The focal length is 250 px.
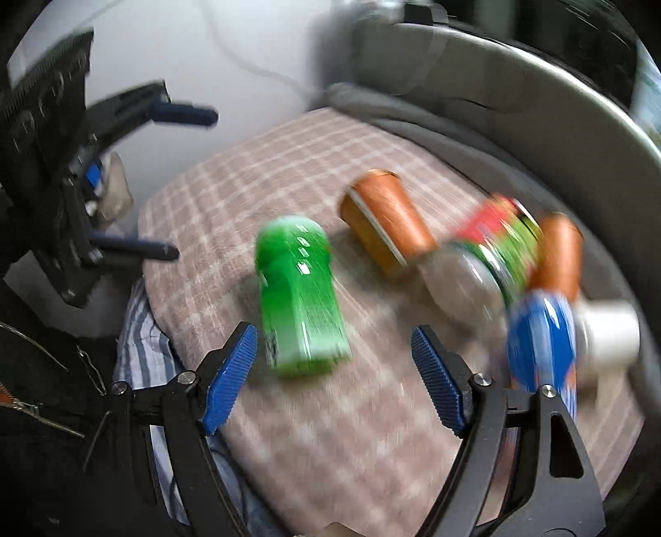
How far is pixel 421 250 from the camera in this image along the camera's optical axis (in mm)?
189

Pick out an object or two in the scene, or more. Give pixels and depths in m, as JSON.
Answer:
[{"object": "orange paper cup", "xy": [386, 221], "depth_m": 0.200}, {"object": "blue can", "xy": [541, 339], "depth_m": 0.127}, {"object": "green cup", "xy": [300, 291], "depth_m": 0.167}, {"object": "red-and-green can", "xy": [502, 236], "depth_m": 0.151}, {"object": "checked beige blanket", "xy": [231, 194], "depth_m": 0.318}]

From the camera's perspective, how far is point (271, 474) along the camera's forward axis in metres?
0.140

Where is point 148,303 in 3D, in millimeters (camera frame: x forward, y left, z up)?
(239, 214, -50)

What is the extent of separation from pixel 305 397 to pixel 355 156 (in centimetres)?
30.8

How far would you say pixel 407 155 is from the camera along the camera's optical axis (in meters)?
0.336

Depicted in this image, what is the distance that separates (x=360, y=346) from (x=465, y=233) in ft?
0.393

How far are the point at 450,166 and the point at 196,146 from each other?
45.9cm

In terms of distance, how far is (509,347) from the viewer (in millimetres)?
157

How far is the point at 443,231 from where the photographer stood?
0.844 ft

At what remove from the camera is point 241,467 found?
0.143 m

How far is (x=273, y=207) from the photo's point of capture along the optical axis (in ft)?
0.967

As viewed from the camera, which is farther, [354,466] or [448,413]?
[354,466]

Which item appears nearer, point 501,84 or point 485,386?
point 485,386

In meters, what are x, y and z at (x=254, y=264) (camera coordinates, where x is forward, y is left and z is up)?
(0.251, 0.079, -0.004)

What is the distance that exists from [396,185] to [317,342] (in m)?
0.150

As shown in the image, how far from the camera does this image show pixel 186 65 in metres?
0.290

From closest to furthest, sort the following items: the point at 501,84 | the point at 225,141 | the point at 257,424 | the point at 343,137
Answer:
the point at 257,424 < the point at 501,84 < the point at 343,137 < the point at 225,141
